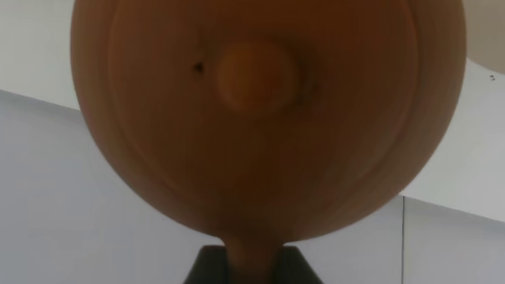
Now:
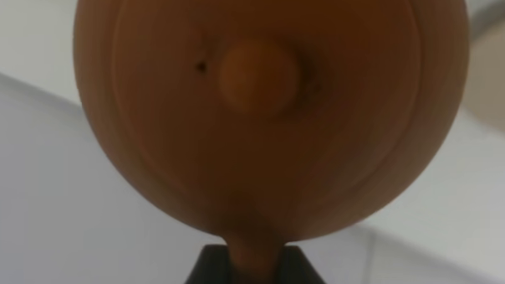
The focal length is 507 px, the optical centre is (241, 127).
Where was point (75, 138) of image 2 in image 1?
[82, 152]
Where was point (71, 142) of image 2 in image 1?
[78, 156]
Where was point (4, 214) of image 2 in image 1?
[20, 236]
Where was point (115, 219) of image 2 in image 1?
[131, 229]
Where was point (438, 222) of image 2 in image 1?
[464, 199]
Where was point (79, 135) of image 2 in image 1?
[86, 148]
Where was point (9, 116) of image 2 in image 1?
[14, 137]
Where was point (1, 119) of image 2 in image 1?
[6, 140]
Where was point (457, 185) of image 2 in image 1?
[479, 158]
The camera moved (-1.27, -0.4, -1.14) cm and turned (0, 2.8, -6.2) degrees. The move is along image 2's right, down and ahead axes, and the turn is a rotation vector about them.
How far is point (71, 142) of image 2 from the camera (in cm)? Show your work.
In image 1: (78, 156)
Lens distortion: small
Without the rotation = (78, 156) rotated by (0, -2.8, 6.2) degrees = (48, 137)
Disparity in x = 48 - 71 = -23 px
Pixels from centre = 48 - 241 = -193 px
Depth = (focal length * move right - pixels from centre * move ahead) / disparity = (507 * (-1.27) - (-193) * (-1.14)) / (-23) = (-643.89 - 220.02) / (-23) = -863.91 / (-23) = 37.6 cm
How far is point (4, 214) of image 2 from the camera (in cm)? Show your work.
In image 1: (20, 236)
Lens distortion: small
Without the rotation = (20, 236) rotated by (0, -2.8, 6.2) degrees = (-21, 212)
Disparity in x = -21 - 4 = -25 px
Pixels from centre = -21 - 241 = -262 px
Depth = (focal length * move right - pixels from centre * move ahead) / disparity = (507 * (-1.27) - (-262) * (-1.14)) / (-25) = (-643.89 - 298.68) / (-25) = -942.57 / (-25) = 37.7 cm
